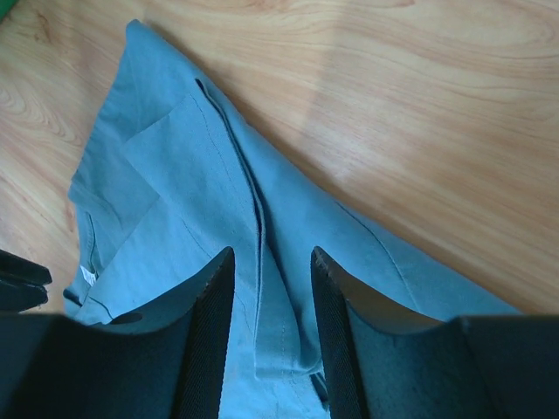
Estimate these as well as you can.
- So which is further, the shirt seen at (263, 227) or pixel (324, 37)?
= shirt seen at (263, 227)
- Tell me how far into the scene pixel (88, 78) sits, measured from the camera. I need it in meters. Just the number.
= 0.268
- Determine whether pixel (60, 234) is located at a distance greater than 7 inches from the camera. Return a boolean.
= true
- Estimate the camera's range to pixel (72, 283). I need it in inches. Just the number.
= 15.5
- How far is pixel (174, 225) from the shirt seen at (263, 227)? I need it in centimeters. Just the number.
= 9.6
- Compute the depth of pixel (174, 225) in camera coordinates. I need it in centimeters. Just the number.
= 25.2
